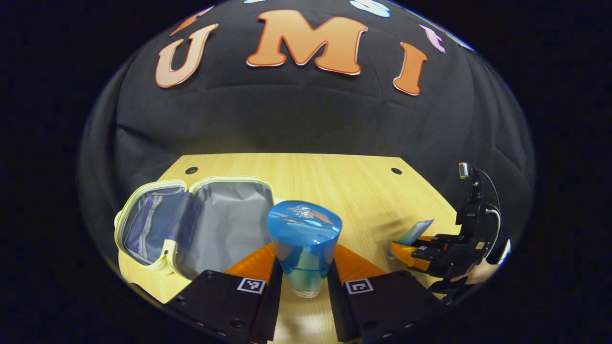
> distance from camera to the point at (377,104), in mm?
498 mm
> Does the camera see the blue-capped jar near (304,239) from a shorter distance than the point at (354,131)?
yes
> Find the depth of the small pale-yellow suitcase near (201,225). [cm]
29.2 cm
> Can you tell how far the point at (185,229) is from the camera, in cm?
24.0 cm
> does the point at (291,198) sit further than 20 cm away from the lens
yes
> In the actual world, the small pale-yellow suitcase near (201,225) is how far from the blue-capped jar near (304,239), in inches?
14.0 in
